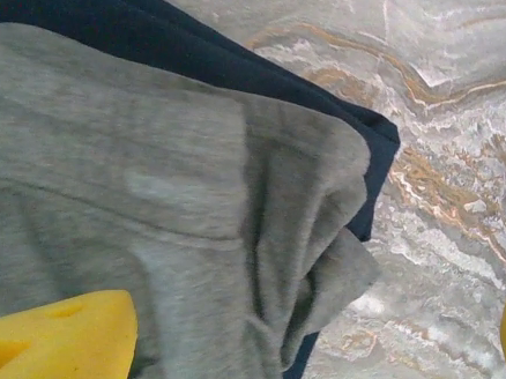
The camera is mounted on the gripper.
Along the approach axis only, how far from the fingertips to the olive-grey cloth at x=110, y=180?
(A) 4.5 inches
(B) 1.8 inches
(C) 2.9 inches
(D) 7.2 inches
C
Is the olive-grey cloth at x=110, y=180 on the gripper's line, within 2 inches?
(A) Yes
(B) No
B
